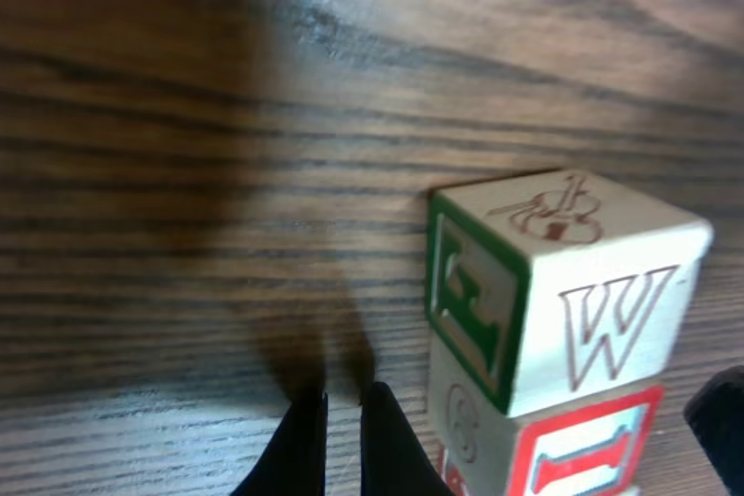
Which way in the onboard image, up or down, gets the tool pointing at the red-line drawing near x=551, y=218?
up
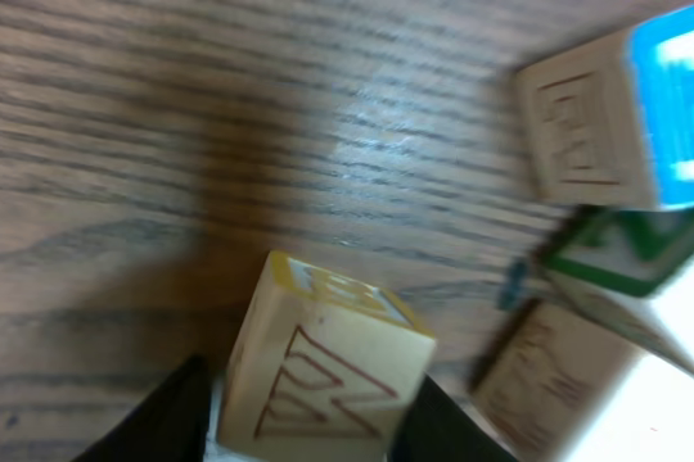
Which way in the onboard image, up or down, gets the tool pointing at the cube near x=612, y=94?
up
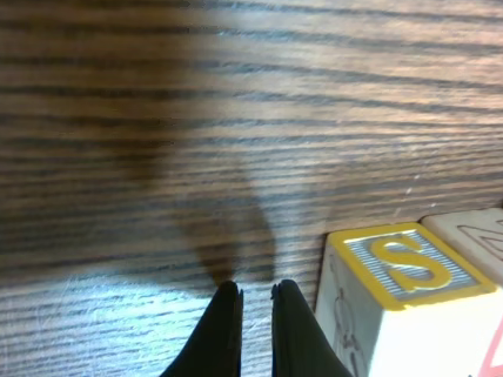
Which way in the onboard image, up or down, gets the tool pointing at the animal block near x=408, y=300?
up
